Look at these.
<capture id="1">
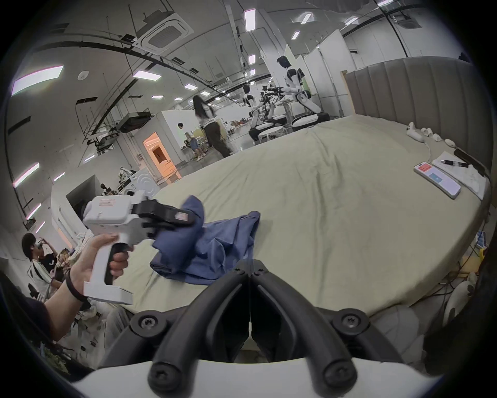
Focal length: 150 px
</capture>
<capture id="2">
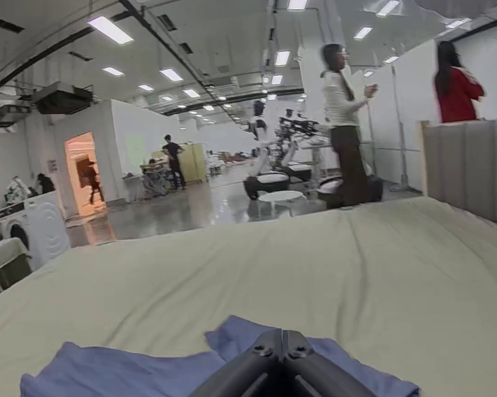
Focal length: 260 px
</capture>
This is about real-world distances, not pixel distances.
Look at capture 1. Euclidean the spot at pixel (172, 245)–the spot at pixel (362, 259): 0.317 m
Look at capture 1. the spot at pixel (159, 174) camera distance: 7.107 m
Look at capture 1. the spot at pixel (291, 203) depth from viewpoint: 0.332 m
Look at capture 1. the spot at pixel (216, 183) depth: 0.680 m
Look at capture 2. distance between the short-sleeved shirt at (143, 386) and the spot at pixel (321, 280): 0.423 m
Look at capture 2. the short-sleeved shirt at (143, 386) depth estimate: 0.307 m
